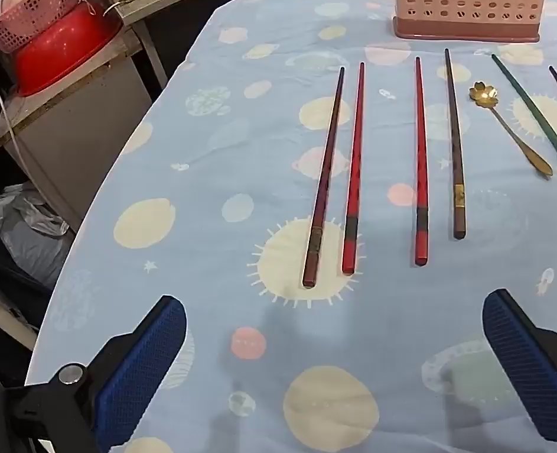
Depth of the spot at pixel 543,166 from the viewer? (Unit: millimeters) 213 mm
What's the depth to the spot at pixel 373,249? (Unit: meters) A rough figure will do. 0.22 m
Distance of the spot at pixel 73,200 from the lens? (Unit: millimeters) 738 mm
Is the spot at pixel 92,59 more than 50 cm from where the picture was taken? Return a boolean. true
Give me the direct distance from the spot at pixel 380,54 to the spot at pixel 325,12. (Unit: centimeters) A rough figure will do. 14 cm
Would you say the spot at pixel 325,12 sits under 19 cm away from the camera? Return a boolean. false
